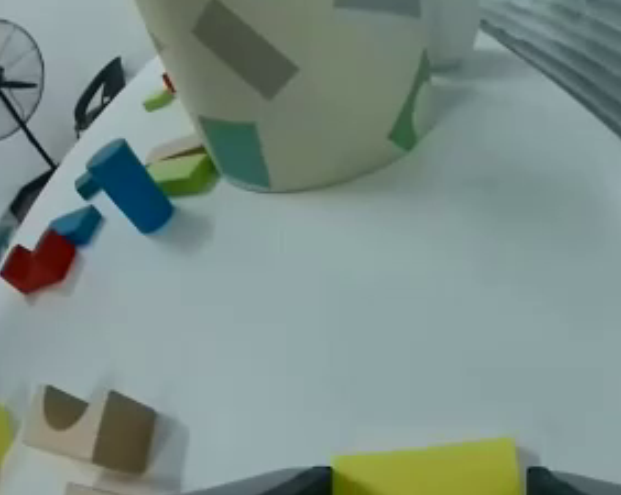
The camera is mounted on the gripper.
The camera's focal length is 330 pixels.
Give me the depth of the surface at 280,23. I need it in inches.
About 6.1 in.

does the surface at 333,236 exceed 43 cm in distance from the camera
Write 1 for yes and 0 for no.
0

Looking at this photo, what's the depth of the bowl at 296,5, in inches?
About 5.8 in.

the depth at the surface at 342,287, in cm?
About 16.6 cm.

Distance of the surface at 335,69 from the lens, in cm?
About 17.3 cm.

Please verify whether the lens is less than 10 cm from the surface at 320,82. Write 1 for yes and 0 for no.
0

